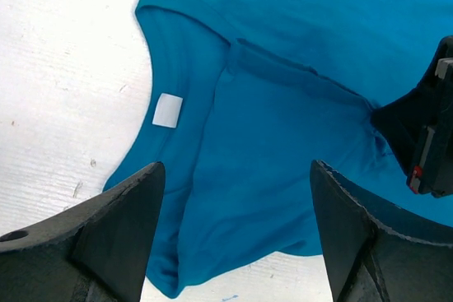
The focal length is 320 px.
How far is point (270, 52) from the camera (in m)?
0.291
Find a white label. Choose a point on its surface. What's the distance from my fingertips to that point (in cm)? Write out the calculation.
Where the fingertips would meet: pixel (237, 166), depth ≈ 14.8 cm
White label: pixel (169, 104), depth ≈ 26.0 cm
Ahead = object depth - fingertip depth = 26.0 - 14.8 = 11.2 cm
Right of the fingertips ≈ -6.2 cm
Down from the fingertips ≈ -3.2 cm
Straight-line distance = √(ahead² + right² + down²) = √(11.2² + (-6.2)² + (-3.2)²) = 13.2 cm
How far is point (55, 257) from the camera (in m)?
0.065
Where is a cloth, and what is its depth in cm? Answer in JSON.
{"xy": [291, 23], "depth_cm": 29.9}
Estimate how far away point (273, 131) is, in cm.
28.8
